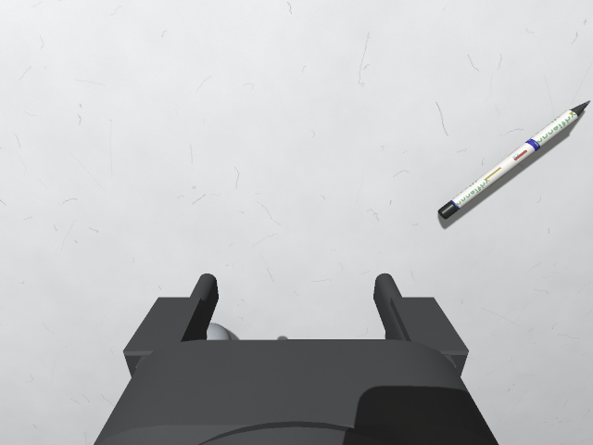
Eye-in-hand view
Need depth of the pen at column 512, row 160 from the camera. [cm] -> Approx. 19.7 centimeters.
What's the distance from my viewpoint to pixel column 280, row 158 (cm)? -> Approx. 19.9 centimeters.
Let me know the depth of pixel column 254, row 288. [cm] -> Approx. 24.0 centimeters.
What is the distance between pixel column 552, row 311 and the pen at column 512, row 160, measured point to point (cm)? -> Approx. 15.5 centimeters.
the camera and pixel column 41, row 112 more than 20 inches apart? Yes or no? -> No.
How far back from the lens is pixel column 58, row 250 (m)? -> Approx. 0.221 meters.
